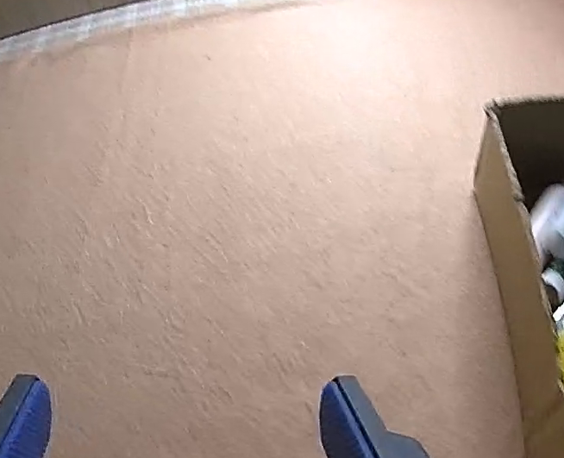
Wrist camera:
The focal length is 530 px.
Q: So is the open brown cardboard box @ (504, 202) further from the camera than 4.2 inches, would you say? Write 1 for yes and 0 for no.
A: 1
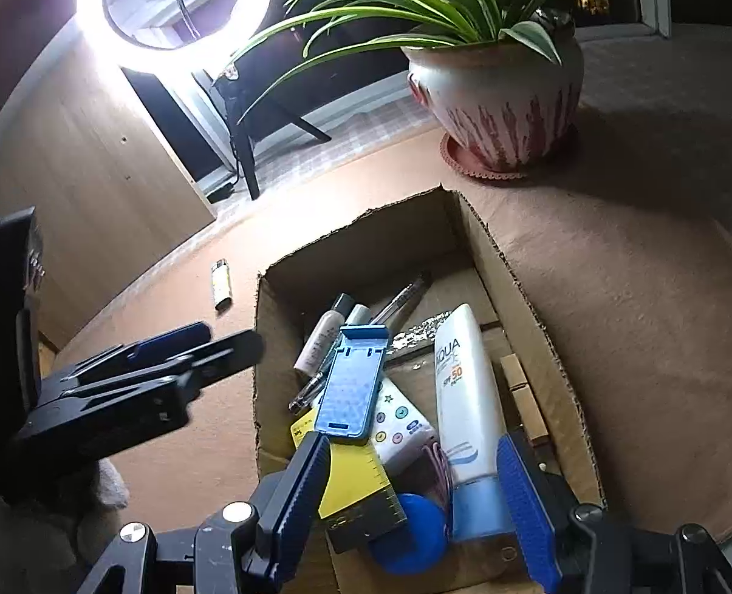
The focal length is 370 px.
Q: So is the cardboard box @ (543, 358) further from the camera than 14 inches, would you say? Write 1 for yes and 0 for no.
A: 0
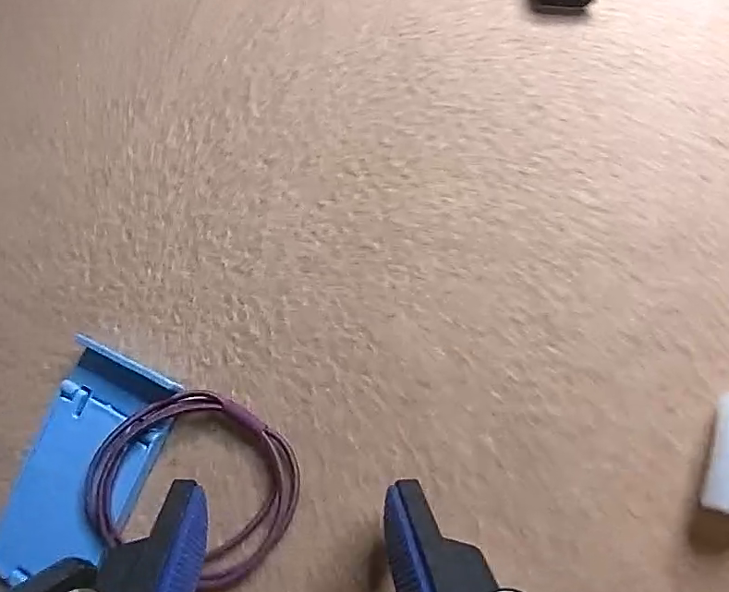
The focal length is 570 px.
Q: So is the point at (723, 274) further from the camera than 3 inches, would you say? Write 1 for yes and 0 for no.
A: 1
